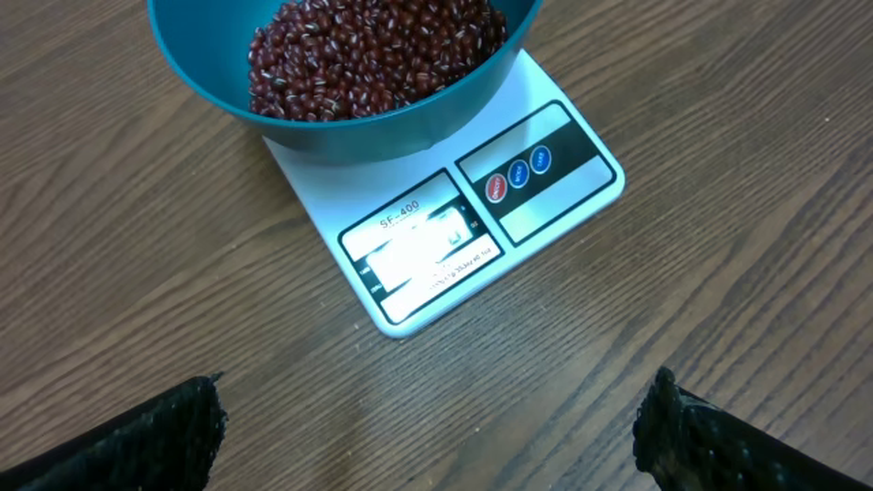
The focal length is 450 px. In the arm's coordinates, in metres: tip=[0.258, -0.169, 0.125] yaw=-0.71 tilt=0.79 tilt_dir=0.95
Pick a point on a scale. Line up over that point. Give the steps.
Scale: pixel (547, 198)
Going straight down, the gripper lands at: (457, 402)
Error right in the image ≈ 0.048 m
Error up in the image ≈ 0.101 m
Image right, in the arm's axes = (cos(yaw), sin(yaw)) = (cos(-0.71), sin(-0.71)) = (0.758, -0.652)
Image up, in the arm's axes = (-sin(yaw), cos(yaw)) = (0.652, 0.758)
Move = error right × image right + error up × image up = 0.048 × (0.758, -0.652) + 0.101 × (0.652, 0.758) = (0.102, 0.045) m
Target = tip + move = (0.258, -0.169) + (0.102, 0.045) = (0.360, -0.124) m
Distance to move = √(0.102² + 0.045²) = 0.111 m
Lined up to begin with (within 0.02 m)? 0.111 ≥ 0.02, so no
